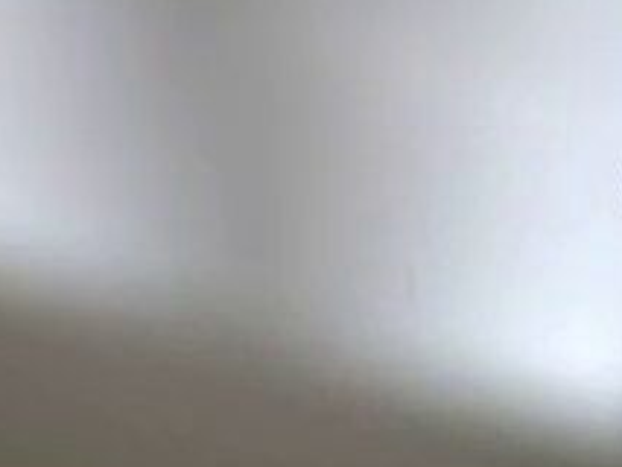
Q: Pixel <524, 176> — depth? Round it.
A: 0.35 m
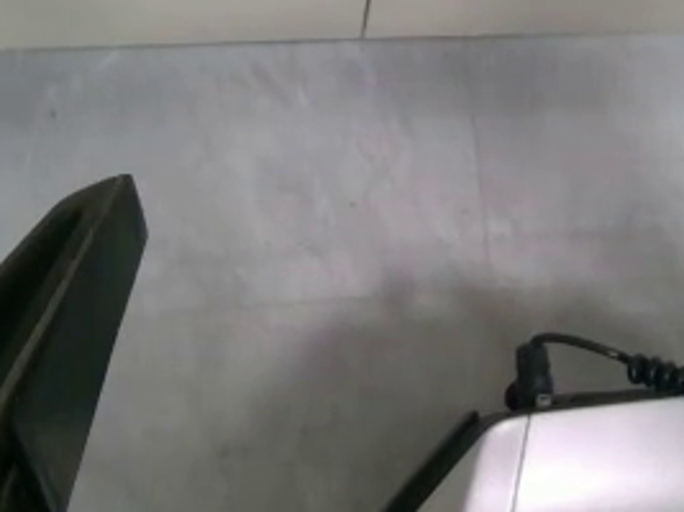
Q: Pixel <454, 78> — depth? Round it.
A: 0.82 m
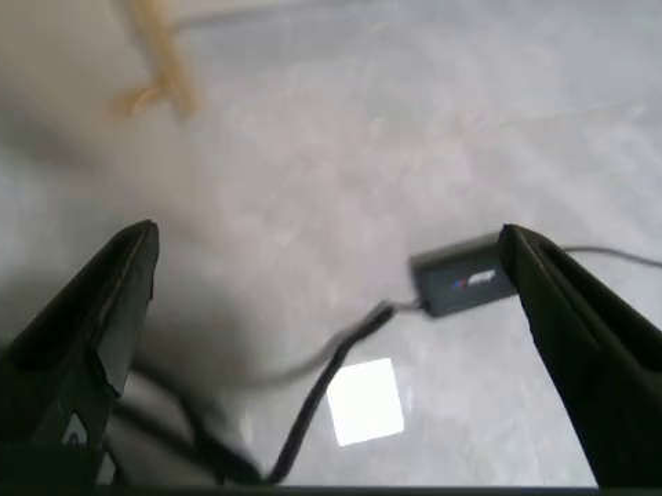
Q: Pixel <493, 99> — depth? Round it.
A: 0.83 m
